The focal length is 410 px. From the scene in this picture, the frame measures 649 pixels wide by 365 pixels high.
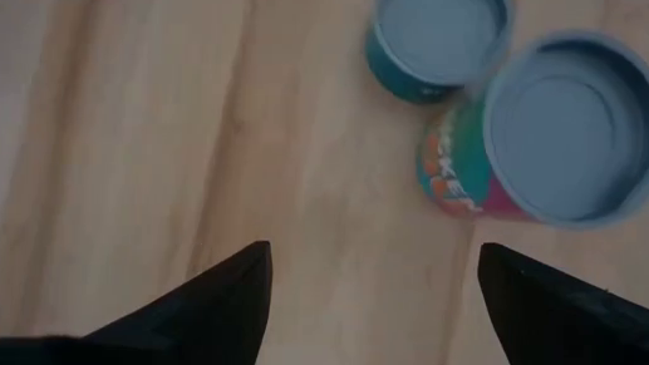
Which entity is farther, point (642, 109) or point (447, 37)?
point (447, 37)

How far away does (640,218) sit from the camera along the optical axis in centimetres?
21.7

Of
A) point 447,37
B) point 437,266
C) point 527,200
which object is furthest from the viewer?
point 437,266

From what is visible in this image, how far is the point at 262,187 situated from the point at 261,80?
55mm

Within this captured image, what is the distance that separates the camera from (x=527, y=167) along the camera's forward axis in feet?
0.44

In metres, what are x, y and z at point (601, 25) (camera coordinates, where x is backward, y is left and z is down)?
(-0.221, -0.156, -0.088)

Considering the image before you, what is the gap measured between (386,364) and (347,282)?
4.7 centimetres

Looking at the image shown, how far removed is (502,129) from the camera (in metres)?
0.13

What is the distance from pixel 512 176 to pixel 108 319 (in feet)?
0.64

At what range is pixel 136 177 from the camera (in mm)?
206

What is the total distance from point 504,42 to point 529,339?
0.491 ft

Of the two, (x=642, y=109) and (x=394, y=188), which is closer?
(x=642, y=109)

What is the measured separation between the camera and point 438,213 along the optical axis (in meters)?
0.21

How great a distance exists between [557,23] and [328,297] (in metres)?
0.20

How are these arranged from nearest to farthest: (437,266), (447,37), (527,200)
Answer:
(527,200) → (447,37) → (437,266)

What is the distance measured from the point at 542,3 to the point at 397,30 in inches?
3.86

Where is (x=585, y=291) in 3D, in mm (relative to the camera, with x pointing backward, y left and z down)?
(-73, -49, 21)

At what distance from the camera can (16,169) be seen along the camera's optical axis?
8.04 inches

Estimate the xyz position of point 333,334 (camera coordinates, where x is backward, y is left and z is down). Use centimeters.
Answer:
(-20.7, -0.5, 7.8)

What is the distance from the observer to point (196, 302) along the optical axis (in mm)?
69

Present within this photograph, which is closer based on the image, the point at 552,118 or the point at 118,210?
the point at 552,118

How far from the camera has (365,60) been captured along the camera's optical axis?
21.5cm

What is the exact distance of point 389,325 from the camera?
20.8cm
